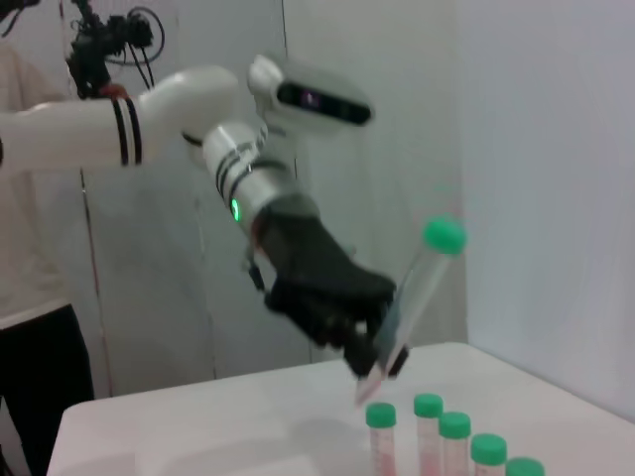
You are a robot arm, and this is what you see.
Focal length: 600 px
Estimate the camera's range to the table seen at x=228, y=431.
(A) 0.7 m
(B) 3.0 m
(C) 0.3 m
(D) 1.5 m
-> (A)
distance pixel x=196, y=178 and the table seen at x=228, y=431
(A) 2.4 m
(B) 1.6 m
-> (B)
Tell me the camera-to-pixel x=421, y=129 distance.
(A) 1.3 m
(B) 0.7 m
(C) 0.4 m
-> (A)
